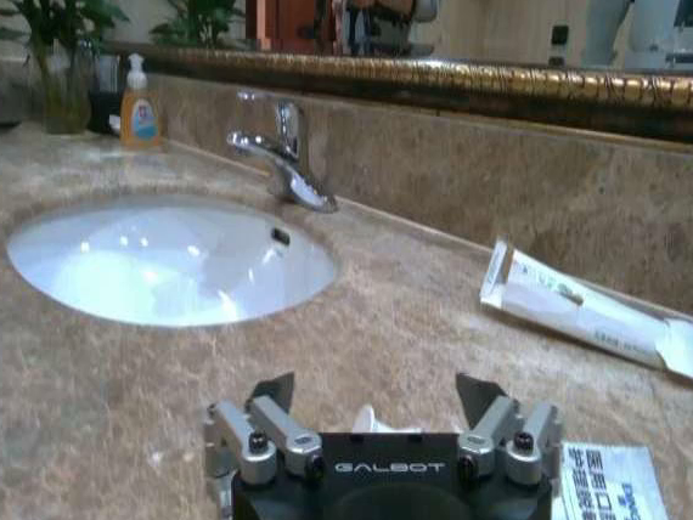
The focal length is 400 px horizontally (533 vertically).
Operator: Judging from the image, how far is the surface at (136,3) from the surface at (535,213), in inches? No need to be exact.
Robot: approximately 52 in
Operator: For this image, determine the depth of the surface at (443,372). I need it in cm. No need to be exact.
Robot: approximately 29 cm
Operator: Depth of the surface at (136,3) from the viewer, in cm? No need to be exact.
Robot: approximately 128 cm
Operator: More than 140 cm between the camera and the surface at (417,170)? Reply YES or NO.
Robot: NO
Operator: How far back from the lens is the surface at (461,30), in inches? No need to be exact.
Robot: approximately 91 in
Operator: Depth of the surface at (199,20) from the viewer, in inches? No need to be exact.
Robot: approximately 44 in
